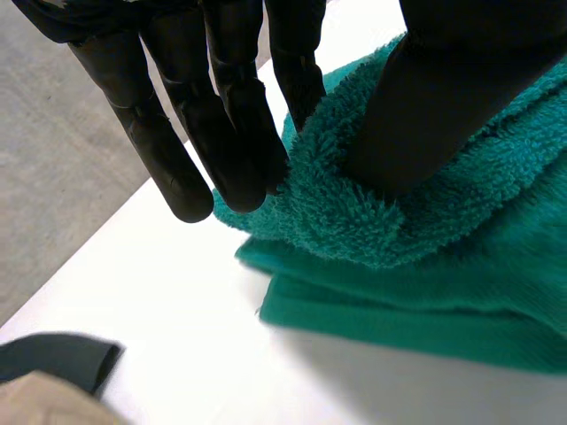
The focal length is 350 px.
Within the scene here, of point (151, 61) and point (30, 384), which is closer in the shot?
point (30, 384)

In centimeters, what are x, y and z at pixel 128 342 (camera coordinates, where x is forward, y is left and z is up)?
(29.6, 13.4, -10.9)

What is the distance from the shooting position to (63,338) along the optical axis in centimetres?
30.9

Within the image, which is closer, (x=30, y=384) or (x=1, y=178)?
(x=30, y=384)

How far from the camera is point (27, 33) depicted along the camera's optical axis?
0.54m

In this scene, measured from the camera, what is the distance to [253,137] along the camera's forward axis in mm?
142

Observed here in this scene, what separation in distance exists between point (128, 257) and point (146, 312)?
14.5 cm

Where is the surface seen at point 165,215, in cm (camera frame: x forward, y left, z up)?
(45.8, 15.7, 0.0)

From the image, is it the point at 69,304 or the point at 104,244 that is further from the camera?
the point at 104,244

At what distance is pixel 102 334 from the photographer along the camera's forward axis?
1.095 ft

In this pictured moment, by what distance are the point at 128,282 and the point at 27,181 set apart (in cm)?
33.4

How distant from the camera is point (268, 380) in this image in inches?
7.86

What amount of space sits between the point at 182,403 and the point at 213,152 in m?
0.17

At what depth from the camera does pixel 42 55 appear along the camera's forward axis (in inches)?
21.63

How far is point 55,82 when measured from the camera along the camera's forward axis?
56.5 cm

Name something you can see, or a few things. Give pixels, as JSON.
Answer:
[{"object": "green towel", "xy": [425, 257]}]

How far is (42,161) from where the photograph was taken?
57.2 centimetres

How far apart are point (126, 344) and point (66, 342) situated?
57 millimetres
